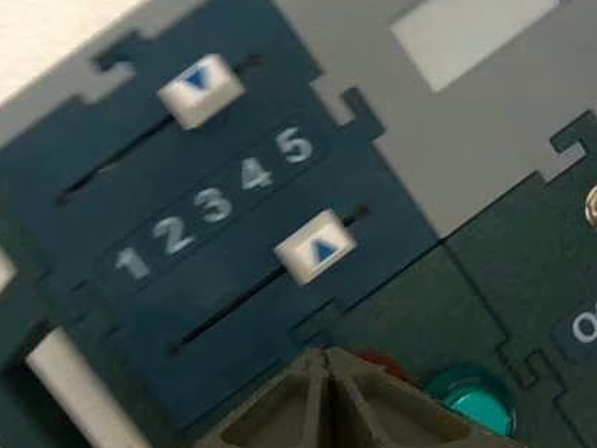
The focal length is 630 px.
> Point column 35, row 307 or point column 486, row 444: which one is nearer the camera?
Weighing point column 35, row 307 against point column 486, row 444 for camera distance, the nearer is point column 486, row 444.
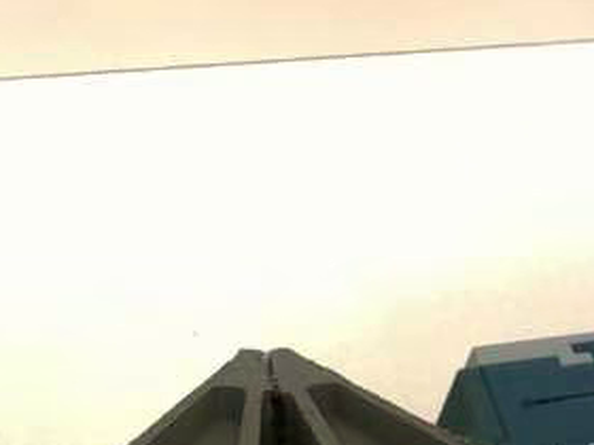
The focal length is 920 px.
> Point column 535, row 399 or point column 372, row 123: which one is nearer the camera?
Weighing point column 535, row 399 against point column 372, row 123 for camera distance, the nearer is point column 535, row 399.
